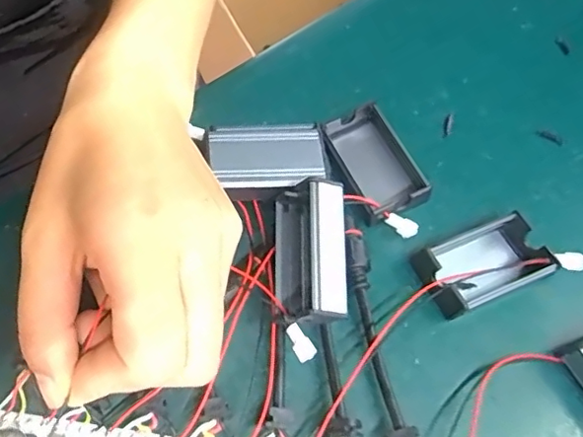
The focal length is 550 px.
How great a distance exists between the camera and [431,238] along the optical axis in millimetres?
270

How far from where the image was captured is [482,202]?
284mm

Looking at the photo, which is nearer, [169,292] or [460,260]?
[169,292]

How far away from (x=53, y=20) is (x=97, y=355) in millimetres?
180

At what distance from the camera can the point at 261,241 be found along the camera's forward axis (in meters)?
0.239

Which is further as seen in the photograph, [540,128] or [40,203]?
[540,128]

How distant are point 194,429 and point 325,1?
44.85 inches

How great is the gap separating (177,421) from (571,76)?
28.8cm

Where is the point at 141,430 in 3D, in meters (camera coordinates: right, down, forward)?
(-0.055, 0.077, 0.198)

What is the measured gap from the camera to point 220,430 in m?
0.204

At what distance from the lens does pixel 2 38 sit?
0.245 metres

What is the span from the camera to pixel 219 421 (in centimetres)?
20.4

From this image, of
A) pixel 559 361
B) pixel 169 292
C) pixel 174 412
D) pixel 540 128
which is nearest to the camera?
pixel 169 292

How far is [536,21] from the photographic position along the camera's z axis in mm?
359

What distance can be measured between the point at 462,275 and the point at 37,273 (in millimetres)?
177

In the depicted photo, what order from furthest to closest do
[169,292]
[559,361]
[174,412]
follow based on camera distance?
[559,361] → [174,412] → [169,292]

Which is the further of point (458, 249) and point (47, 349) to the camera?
point (458, 249)

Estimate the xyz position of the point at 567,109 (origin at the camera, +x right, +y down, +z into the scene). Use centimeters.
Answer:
(14.5, -6.0, 32.7)

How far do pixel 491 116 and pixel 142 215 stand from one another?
0.716ft

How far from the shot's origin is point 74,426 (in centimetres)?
19.3

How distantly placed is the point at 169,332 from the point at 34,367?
2.04 inches

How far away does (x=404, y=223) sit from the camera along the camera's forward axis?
0.843ft

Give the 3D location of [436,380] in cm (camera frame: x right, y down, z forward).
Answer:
(5.6, 6.4, 23.8)
